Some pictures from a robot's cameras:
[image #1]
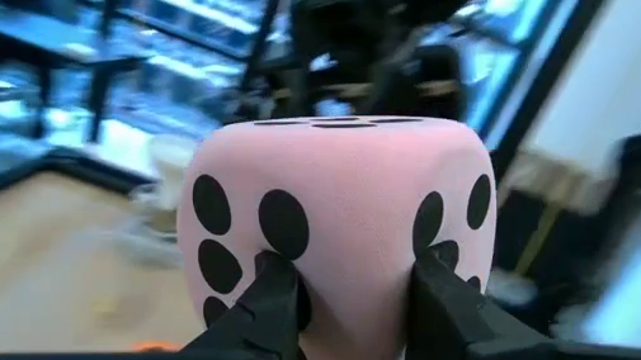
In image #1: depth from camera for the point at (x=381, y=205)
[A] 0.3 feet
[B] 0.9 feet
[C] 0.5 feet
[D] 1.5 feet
A
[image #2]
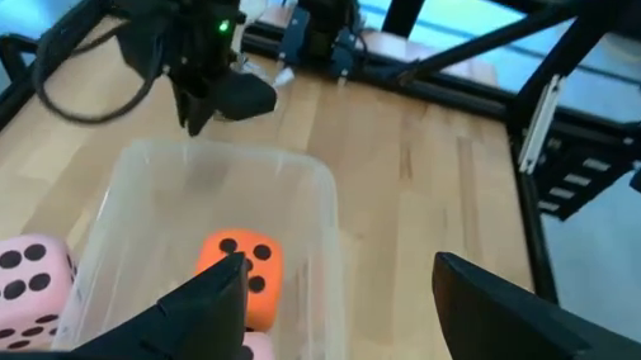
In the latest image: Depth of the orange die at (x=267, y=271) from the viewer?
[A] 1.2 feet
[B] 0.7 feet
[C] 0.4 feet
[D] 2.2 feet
A
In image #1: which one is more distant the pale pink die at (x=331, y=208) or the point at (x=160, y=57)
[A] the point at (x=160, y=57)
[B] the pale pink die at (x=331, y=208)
A
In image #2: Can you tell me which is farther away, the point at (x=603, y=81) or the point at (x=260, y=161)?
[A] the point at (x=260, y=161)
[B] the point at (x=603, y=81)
B
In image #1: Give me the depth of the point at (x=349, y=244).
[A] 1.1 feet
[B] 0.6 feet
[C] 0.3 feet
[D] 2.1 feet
C
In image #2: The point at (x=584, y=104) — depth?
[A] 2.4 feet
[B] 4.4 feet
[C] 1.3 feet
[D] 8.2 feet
D
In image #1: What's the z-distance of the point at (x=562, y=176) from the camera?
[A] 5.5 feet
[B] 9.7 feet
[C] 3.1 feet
B
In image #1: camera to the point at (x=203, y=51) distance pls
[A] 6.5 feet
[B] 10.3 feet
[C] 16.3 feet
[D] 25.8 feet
B
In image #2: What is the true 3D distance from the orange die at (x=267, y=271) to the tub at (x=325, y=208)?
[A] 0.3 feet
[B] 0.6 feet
A
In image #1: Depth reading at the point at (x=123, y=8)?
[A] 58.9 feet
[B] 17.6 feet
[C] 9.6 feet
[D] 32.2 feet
C
